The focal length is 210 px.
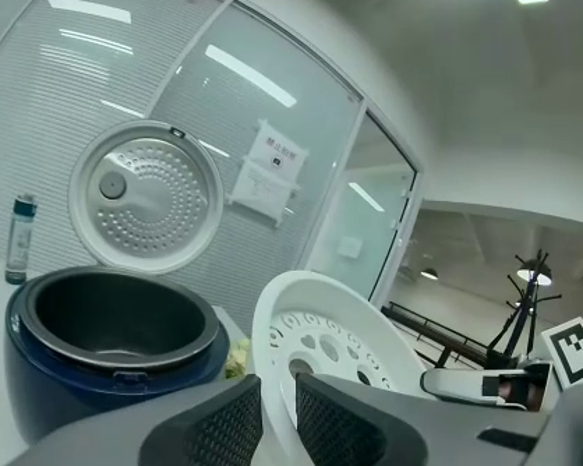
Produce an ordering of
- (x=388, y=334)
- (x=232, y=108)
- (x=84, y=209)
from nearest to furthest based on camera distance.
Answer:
(x=388, y=334)
(x=84, y=209)
(x=232, y=108)

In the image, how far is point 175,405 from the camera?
5.8cm

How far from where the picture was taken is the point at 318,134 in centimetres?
131.1

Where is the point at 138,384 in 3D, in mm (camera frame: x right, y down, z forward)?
(-117, 112, 111)

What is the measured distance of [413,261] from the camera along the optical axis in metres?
4.697

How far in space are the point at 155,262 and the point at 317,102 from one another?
4.444ft

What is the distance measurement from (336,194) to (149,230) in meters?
1.315

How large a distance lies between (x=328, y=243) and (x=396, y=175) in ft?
3.209

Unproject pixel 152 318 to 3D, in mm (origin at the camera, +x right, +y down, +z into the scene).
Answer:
(-233, 137, 291)

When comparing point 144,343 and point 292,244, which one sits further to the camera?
point 292,244

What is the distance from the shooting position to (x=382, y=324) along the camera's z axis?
0.210 meters

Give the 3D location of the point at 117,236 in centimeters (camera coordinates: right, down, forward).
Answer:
(-29.4, -0.5, 29.7)

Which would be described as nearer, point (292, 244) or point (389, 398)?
point (389, 398)

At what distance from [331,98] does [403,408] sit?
1.612 meters

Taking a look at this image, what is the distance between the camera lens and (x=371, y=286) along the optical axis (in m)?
1.864

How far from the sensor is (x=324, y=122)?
4.333ft

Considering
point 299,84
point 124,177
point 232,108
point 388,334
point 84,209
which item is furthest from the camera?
point 299,84

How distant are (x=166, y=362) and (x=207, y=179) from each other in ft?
1.088

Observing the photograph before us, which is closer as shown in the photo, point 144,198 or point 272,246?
point 144,198

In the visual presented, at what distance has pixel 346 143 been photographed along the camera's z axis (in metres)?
1.418

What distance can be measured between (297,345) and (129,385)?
0.449 feet

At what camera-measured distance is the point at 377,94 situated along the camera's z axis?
152.5cm

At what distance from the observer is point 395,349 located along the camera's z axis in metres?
0.195
